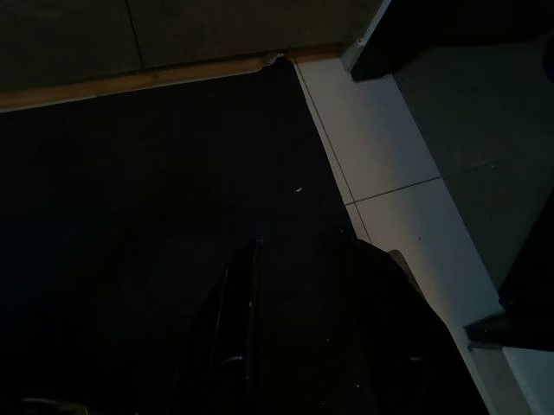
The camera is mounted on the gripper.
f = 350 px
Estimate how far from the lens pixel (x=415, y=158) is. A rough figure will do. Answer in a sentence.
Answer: The camera sees pixel (x=415, y=158) at a depth of 37 in.
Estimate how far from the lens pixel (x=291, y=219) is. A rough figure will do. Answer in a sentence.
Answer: The camera sees pixel (x=291, y=219) at a depth of 32 in.
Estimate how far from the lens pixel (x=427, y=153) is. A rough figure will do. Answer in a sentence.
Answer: The camera sees pixel (x=427, y=153) at a depth of 37 in.
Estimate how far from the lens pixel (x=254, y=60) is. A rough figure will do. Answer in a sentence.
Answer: The camera sees pixel (x=254, y=60) at a depth of 36 in.
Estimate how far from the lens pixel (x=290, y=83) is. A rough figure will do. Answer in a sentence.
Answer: The camera sees pixel (x=290, y=83) at a depth of 36 in.
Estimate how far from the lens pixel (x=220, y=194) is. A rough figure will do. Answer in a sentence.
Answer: The camera sees pixel (x=220, y=194) at a depth of 31 in.
